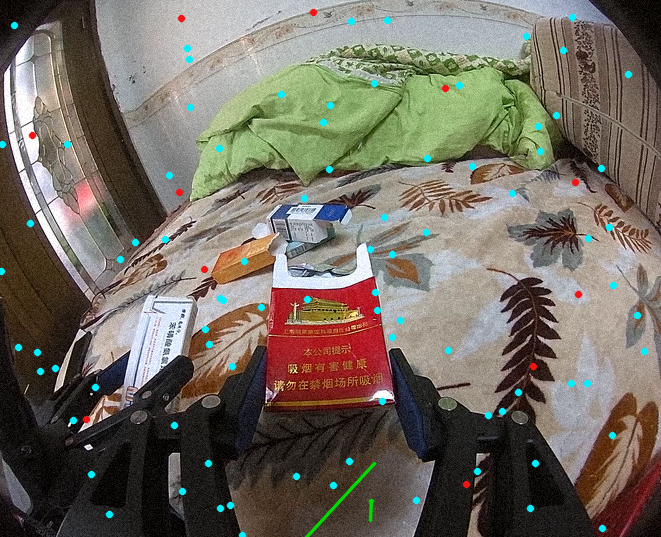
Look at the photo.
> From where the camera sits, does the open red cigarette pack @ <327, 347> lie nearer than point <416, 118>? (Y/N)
Y
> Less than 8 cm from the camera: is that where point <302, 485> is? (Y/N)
N
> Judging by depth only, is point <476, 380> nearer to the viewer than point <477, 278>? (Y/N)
Y
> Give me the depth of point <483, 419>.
Estimated at 6.7 cm.
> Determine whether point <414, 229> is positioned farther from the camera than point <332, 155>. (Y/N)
N
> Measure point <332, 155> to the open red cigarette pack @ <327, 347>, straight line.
Best guess: 53.8 cm.
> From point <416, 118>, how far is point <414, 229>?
~38.3 cm
